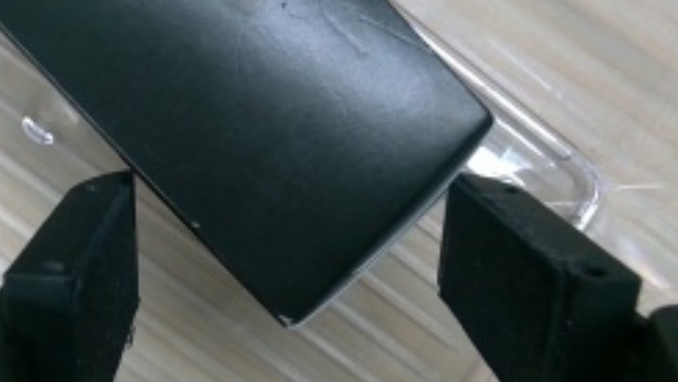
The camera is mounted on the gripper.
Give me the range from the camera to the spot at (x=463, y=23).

It's about 6.6 in away.

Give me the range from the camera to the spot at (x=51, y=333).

It's about 2.6 in away.

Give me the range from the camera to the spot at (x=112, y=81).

It's about 4.0 in away.

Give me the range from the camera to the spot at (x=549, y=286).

It's about 3.1 in away.

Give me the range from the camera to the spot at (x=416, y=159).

It's about 4.3 in away.

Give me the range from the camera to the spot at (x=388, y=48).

It's about 3.7 in away.

